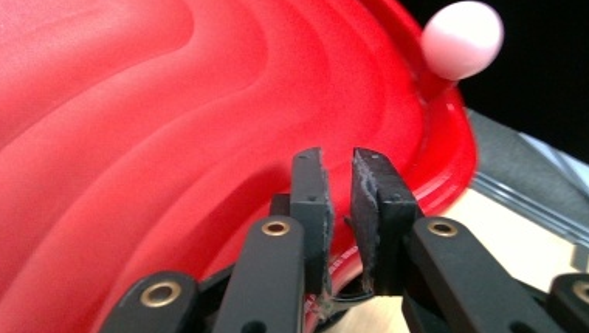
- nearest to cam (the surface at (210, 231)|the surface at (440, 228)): surface at (440, 228)
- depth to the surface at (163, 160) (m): 0.11
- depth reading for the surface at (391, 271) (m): 0.08
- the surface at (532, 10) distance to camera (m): 0.83
